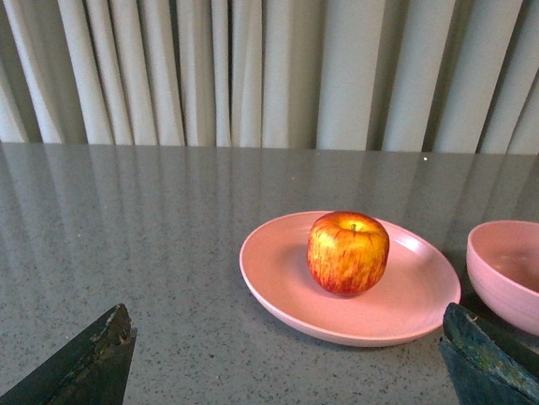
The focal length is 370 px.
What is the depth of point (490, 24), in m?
0.60
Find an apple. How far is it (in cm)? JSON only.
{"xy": [347, 241], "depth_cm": 30.0}
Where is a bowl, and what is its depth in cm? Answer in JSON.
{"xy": [505, 258], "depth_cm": 35.9}
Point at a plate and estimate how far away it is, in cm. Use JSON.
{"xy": [401, 309], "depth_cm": 31.9}
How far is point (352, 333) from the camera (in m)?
0.29
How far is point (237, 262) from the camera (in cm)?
38.4
